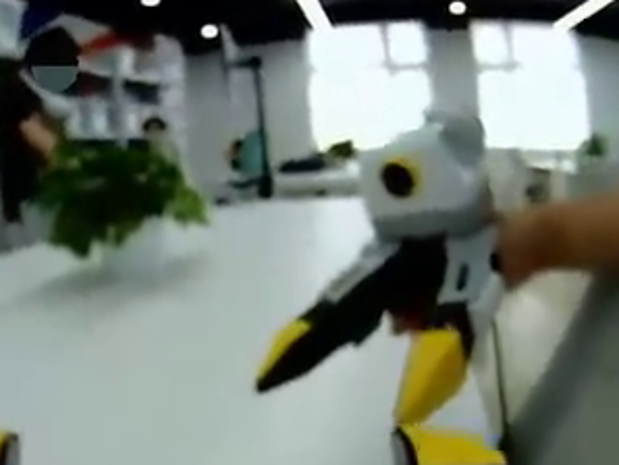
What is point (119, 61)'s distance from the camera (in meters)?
3.29

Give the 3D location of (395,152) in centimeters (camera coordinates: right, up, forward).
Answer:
(5.2, 4.6, 25.6)

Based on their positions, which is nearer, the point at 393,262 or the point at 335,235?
the point at 393,262

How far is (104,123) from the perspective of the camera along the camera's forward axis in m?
3.36

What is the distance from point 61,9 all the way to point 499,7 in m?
4.94

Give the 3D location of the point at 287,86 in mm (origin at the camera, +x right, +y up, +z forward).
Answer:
(-220, 1834, 5383)

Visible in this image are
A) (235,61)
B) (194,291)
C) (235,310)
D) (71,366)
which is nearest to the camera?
(71,366)

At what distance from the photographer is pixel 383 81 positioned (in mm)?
5169

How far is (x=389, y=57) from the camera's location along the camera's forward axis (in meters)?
5.11

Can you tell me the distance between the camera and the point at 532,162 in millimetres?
4783

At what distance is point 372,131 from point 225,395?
508.4 cm

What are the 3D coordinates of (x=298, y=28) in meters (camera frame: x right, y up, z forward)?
(-0.038, 2.601, 5.275)

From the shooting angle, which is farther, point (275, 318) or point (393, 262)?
point (275, 318)

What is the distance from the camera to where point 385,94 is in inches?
203.77

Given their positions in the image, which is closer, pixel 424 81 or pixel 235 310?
pixel 235 310

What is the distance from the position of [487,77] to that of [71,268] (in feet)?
17.28

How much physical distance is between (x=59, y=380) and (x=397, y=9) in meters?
5.61

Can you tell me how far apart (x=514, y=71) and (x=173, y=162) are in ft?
17.27

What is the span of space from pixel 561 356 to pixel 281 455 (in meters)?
0.25

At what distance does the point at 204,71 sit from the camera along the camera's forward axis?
5230mm

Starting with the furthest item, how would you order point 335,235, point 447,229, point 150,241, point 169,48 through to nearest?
point 169,48, point 335,235, point 150,241, point 447,229

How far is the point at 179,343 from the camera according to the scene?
55.6 cm

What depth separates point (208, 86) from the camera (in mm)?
5244
